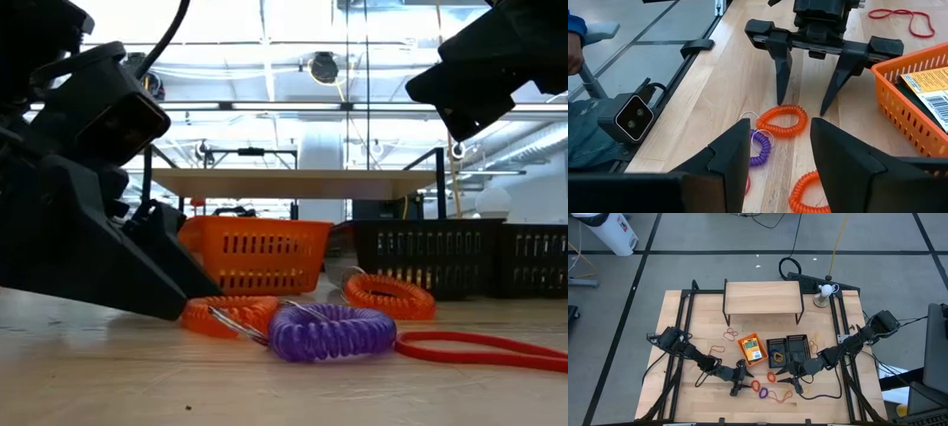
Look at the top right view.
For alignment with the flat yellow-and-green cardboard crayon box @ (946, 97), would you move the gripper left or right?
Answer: right
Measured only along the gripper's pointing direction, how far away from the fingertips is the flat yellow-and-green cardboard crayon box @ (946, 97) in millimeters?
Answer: 92
